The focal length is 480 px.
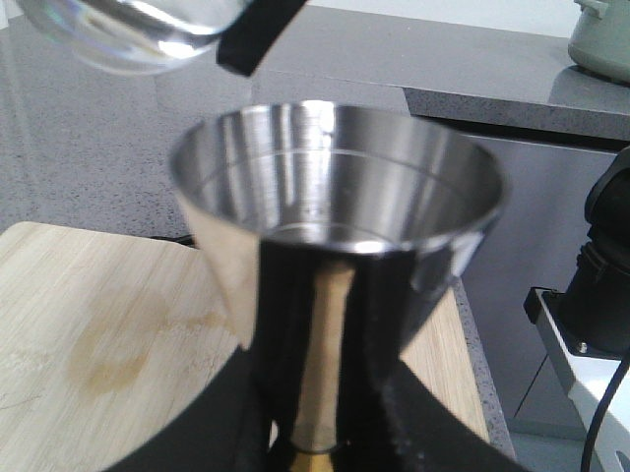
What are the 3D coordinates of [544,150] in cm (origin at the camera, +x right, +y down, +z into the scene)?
(35.7, -10.2, 76.2)

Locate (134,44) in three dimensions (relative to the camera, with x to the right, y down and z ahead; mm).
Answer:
(-39, -37, 105)

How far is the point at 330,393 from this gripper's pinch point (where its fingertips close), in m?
0.045

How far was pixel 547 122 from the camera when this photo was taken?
745mm

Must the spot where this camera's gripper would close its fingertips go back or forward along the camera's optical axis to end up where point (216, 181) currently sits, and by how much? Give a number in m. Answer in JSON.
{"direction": "back", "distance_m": 0.019}

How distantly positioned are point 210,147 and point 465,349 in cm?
21.1

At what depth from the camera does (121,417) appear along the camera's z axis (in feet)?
0.683

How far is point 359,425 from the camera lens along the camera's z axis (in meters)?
0.073

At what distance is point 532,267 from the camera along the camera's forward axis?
0.880 metres

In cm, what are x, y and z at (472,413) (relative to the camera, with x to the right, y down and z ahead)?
(7.3, 9.2, 22.8)

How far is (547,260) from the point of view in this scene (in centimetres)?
86.9

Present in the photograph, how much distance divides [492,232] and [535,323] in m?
0.400

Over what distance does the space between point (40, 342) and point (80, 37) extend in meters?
0.185

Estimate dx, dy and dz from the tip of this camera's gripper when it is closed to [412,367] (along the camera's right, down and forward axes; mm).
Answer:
(49, 43, 129)

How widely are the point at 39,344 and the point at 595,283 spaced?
1.288 ft

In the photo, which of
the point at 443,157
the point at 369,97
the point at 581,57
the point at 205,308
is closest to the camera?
the point at 443,157

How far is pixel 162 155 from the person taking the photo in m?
0.454

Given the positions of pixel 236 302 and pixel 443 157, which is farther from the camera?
pixel 443 157

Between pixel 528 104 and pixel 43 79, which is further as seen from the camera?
pixel 528 104

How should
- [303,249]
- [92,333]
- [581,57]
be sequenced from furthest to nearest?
[581,57] > [92,333] > [303,249]

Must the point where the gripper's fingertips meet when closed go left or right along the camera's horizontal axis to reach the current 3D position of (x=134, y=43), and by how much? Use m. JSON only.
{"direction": "left", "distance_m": 0.038}

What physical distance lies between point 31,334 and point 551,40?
1.302 metres

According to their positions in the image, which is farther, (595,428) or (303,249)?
(595,428)

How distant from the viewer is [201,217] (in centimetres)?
6.4

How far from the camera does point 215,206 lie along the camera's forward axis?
0.096 meters

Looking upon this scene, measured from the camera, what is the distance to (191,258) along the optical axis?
302 mm
